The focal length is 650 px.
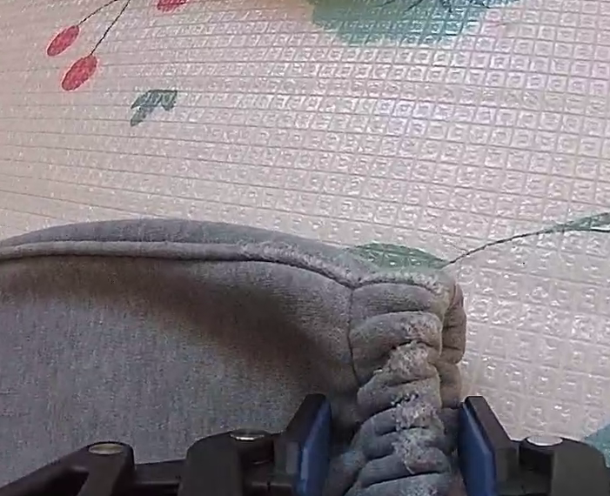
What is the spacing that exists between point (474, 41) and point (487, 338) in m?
0.121

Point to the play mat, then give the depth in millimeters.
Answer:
[575,107], 203 millimeters

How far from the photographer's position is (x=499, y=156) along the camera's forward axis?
0.204m

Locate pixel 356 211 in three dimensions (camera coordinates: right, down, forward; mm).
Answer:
(17, -12, 214)

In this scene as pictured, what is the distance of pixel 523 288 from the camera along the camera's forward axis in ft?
0.586

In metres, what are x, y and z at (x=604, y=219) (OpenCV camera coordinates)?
(0.089, -0.009, 0.179)

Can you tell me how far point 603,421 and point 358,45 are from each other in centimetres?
17.4

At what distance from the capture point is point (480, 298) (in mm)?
182

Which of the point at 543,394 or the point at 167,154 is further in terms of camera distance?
the point at 167,154

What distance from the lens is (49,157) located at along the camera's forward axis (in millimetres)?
298

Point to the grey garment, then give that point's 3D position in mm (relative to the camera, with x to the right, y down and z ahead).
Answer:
[53, 368], at (-76, 35, 182)

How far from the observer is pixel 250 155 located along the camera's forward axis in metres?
0.245

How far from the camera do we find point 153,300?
17.1 centimetres

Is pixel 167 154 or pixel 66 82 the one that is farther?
pixel 66 82

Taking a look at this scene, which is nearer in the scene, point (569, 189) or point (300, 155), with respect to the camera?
point (569, 189)

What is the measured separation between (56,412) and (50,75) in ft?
0.746

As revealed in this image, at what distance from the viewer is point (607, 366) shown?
15.8 cm

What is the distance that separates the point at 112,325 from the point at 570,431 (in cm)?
12.6

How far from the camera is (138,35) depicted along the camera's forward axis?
1.057 ft
